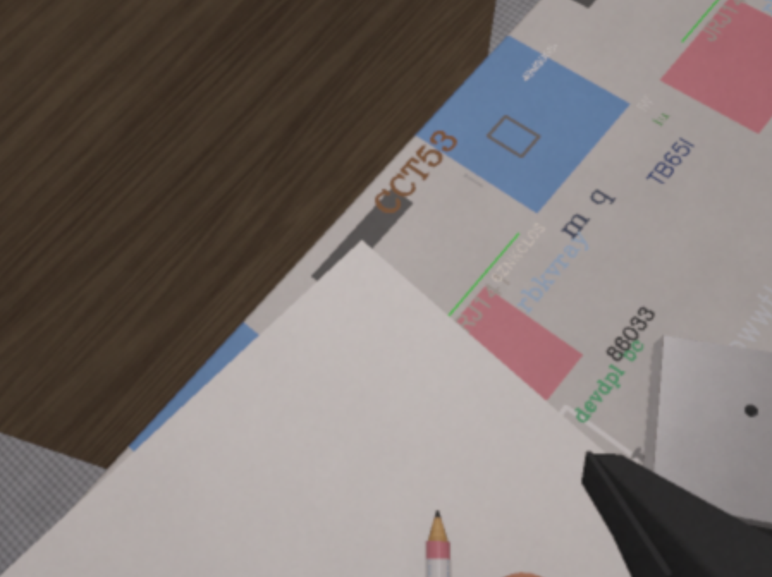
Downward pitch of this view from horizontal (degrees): 67°
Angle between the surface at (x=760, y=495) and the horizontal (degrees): 0°
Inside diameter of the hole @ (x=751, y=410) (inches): 0.3 inches
